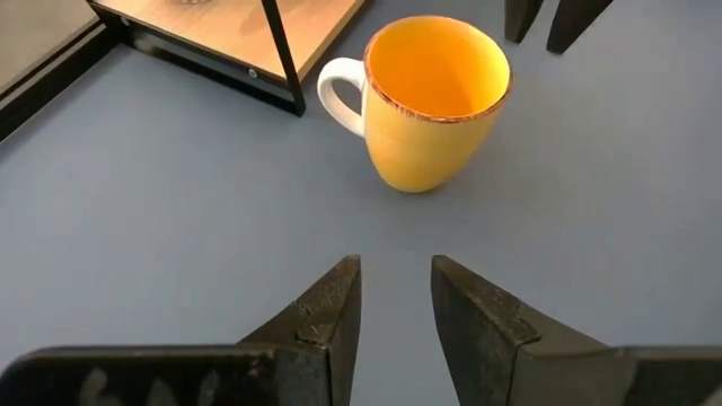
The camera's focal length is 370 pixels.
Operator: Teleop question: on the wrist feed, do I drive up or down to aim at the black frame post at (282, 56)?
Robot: up
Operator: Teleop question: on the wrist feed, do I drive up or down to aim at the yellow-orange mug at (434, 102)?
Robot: up
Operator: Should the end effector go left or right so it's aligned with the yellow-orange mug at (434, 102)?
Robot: right
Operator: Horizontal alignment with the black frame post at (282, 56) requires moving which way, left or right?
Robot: left
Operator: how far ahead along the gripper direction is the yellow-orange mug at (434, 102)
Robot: about 6.3 inches
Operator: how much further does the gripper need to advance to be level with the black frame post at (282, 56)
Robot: about 7.6 inches
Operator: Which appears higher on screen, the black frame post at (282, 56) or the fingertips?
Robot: the black frame post at (282, 56)
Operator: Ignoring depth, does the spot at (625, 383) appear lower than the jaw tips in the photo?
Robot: yes
